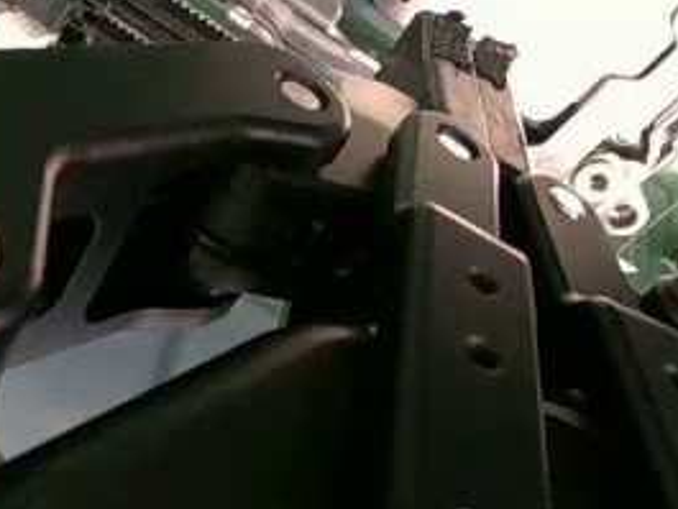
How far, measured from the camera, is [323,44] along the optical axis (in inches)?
6.79

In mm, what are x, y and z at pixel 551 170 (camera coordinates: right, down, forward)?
(38, -15, 180)

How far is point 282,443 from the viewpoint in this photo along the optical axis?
0.08 m

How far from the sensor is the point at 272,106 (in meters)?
0.11

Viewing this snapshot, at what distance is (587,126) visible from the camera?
0.17 m

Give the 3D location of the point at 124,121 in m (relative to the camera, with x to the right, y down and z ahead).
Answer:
(-0.021, -0.013, 0.098)

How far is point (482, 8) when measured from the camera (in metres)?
0.16

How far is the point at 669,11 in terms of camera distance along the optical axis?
0.16 metres

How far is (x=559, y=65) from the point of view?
16.6 centimetres

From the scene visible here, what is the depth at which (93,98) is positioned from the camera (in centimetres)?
9.9

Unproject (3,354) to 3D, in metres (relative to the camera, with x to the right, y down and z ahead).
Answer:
(-0.025, 0.007, 0.077)

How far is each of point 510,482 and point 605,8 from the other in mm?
104

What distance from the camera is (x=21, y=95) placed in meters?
0.09

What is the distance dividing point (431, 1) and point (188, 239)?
0.219 ft

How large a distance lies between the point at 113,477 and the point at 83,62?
4.9 centimetres

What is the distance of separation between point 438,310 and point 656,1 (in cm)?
9.1
